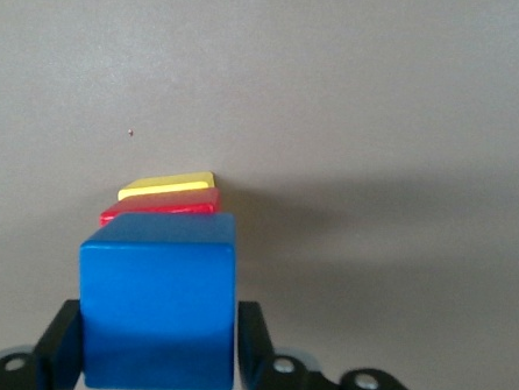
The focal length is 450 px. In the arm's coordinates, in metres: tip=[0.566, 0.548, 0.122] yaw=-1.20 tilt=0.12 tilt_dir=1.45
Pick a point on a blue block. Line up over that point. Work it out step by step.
Blue block: pixel (158, 313)
Where the gripper would land: (165, 326)
Offset right in the image ≈ 0.002 m
Offset up in the image ≈ 0.014 m
Image right, in the arm's axes = (cos(yaw), sin(yaw)) = (cos(-1.20), sin(-1.20)) = (0.362, -0.932)
Image up, in the arm's axes = (-sin(yaw), cos(yaw)) = (0.932, 0.362)
Move = offset right × image right + offset up × image up = 0.002 × (0.362, -0.932) + 0.014 × (0.932, 0.362) = (0.014, 0.003) m
Goal = tip + move = (0.566, 0.548) + (0.014, 0.003) = (0.580, 0.551) m
Distance to move = √(0.014² + 0.003²) = 0.014 m
Lined up before moving (within 0.02 m)? 0.014 < 0.02, so yes
